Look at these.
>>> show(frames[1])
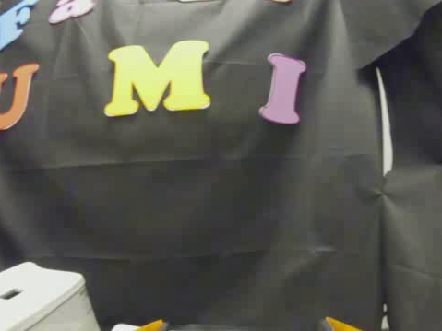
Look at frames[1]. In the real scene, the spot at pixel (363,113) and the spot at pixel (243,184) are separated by 577 mm, point to point.
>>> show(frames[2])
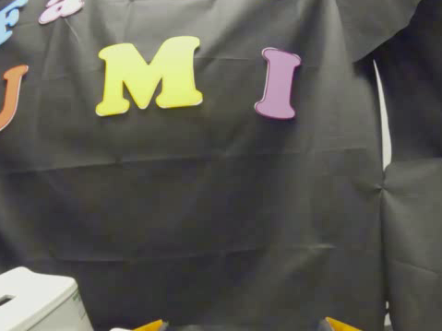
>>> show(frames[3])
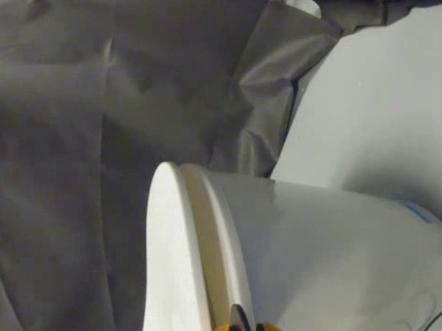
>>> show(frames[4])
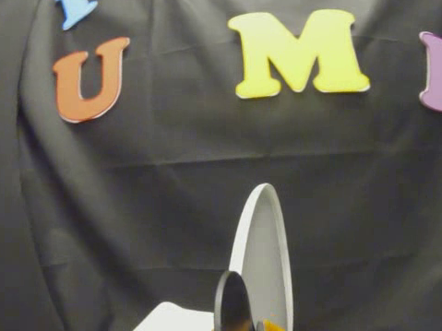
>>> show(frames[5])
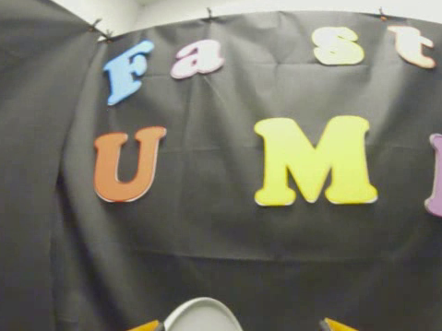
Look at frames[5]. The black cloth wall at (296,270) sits 900 mm from the camera.
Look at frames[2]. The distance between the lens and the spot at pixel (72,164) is 1088 mm.
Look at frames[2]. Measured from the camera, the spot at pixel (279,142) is 1118 mm away.
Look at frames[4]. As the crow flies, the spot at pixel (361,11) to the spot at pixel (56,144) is 1240 mm.
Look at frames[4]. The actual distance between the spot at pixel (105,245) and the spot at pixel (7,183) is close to 505 mm.
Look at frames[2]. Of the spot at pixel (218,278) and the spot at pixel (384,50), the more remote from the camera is the spot at pixel (218,278).
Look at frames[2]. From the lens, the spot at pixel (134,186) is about 1101 mm away.
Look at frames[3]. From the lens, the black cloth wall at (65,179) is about 877 mm away.
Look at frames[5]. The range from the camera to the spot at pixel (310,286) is 871 mm.
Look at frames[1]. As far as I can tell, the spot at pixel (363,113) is 1058 mm from the camera.
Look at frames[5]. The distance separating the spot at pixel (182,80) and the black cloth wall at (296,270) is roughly 1007 mm.
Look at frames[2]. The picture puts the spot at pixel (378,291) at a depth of 946 mm.
